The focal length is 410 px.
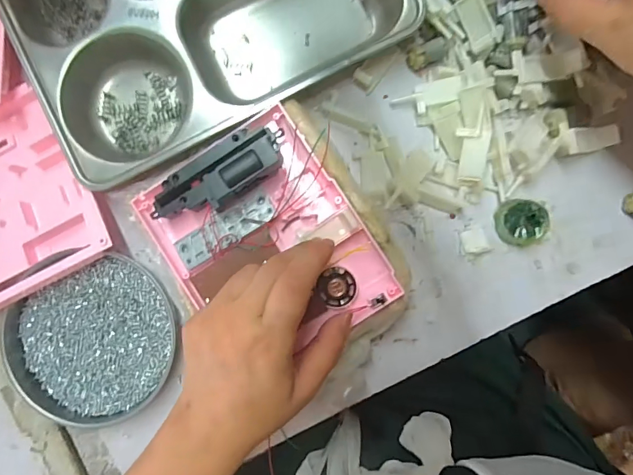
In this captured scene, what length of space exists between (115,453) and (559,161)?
0.428 m

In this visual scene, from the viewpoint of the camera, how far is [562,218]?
33.9 cm

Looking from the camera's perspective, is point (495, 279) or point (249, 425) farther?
point (495, 279)

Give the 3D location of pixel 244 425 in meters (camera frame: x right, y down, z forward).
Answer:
(-0.044, 0.113, 0.247)

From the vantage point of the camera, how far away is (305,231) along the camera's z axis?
0.305m

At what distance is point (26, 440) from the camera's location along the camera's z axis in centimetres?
32.2

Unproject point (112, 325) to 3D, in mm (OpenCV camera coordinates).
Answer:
(-167, 72, 327)

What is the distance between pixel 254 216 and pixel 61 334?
188mm

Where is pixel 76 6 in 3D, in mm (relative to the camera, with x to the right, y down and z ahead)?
(-200, -192, 328)

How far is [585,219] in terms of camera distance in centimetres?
33.9

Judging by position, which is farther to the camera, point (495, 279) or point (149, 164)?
point (495, 279)

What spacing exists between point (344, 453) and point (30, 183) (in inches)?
13.96

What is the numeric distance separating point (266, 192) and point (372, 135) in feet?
0.329

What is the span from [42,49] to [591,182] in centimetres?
43.5

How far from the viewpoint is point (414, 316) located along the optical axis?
33.7 cm

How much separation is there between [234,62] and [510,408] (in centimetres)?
38.1

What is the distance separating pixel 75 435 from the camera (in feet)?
1.081

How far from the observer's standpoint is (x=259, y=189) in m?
0.298

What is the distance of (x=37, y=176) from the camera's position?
0.316 metres

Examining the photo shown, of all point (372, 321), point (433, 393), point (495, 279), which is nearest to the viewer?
point (372, 321)

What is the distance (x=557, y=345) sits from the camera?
93.3 cm

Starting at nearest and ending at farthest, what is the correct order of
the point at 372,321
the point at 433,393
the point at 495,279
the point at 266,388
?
the point at 266,388
the point at 372,321
the point at 495,279
the point at 433,393
